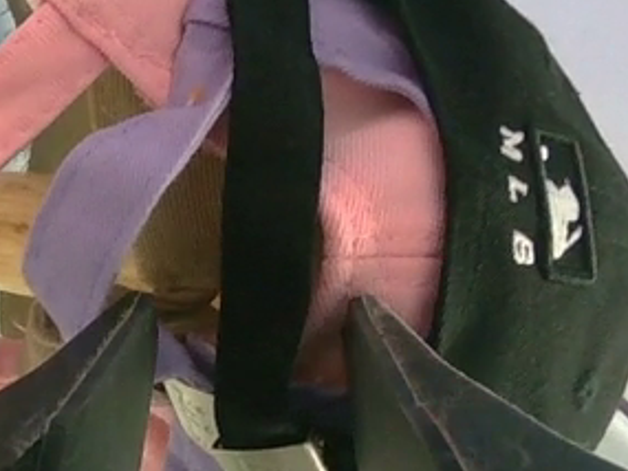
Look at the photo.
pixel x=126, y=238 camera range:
14.2 centimeters.
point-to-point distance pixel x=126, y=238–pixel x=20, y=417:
5.6 centimeters.
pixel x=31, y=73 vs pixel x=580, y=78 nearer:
Pixel x=31, y=73.
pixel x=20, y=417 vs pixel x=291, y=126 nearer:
Pixel x=20, y=417.
